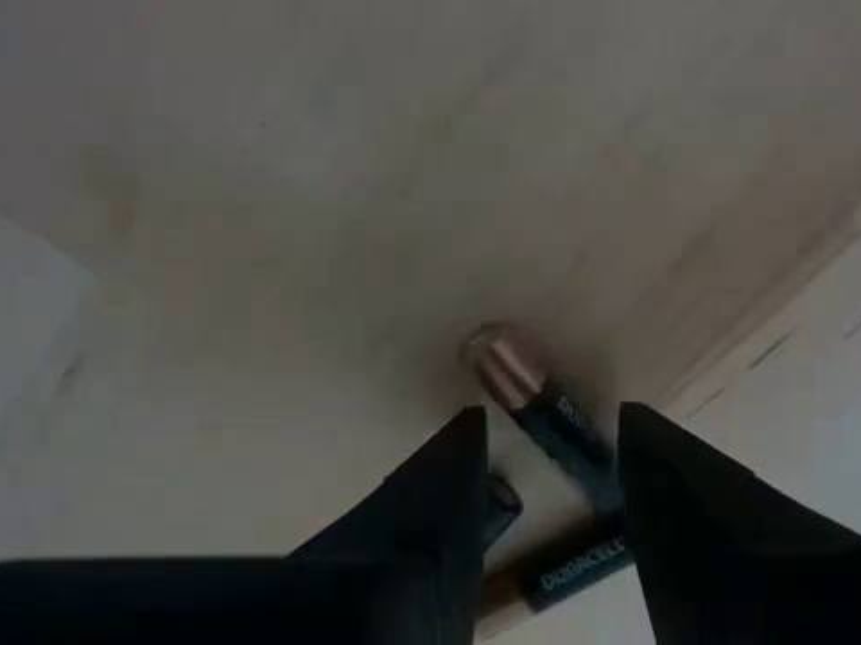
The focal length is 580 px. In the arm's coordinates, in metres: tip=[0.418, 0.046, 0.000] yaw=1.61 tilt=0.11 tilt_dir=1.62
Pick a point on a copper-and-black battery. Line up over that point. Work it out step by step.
Copper-and-black battery: pixel (526, 411)
Spot straight below the gripper: (541, 424)
Offset right in the picture ≈ -0.003 m
Offset up in the picture ≈ 0.004 m
Picture right, in the arm's axes = (cos(yaw), sin(yaw)) = (cos(1.61), sin(1.61)) = (-0.039, 0.999)
Picture up, in the arm's axes = (-sin(yaw), cos(yaw)) = (-0.999, -0.039)
Move = offset right × picture right + offset up × picture up = -0.003 × (-0.039, 0.999) + 0.004 × (-0.999, -0.039) = (-0.004, -0.003) m
Target = tip + move = (0.418, 0.046) + (-0.004, -0.003) = (0.414, 0.043) m
Length of the move = √((-0.004)² + (-0.003)²) = 0.005 m
Already lined up (within 0.02 m)? 0.005 < 0.02, so yes
